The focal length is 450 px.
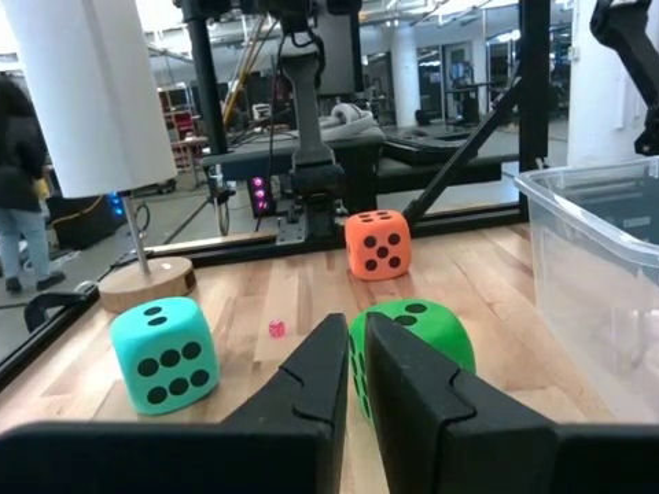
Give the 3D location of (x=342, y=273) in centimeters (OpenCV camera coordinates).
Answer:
(1.9, 3.9, 65.6)

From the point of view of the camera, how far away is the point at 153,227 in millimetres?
3986

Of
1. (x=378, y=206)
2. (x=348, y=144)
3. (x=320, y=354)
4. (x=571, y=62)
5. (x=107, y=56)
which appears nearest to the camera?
(x=320, y=354)

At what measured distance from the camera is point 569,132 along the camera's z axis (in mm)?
3931

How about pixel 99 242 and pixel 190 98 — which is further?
pixel 190 98

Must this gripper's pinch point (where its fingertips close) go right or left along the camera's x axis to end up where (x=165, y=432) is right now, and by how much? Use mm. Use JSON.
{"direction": "left", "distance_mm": 20}

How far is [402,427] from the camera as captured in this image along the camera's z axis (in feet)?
0.251

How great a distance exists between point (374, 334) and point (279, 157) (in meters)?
1.010

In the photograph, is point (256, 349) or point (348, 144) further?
point (348, 144)

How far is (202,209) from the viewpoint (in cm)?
435.4

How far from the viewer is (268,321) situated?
21.20 inches

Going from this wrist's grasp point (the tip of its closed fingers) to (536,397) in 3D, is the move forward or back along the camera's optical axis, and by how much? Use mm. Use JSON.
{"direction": "forward", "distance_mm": 245}

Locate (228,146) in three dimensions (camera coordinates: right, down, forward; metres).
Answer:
(-0.275, -0.274, 1.204)

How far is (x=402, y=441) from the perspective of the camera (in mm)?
76

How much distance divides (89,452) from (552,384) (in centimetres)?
40.0

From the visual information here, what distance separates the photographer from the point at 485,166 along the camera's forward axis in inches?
42.03

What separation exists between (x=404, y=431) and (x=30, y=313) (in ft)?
2.257

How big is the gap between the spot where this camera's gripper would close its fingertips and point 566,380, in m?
0.332

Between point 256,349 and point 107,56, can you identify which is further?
point 107,56

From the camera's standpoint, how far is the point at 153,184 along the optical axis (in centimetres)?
58.9

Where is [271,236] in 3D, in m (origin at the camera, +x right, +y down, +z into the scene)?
(-0.107, -0.019, 0.814)

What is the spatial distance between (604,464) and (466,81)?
4.973 m

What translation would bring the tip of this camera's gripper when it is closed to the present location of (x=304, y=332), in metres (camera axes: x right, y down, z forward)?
(-0.036, 0.077, 0.392)

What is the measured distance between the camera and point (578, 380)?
0.366 meters

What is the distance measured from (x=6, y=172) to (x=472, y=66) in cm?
416.1

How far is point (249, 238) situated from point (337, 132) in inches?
15.51

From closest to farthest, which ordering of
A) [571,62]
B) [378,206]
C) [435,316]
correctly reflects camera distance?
[435,316]
[378,206]
[571,62]
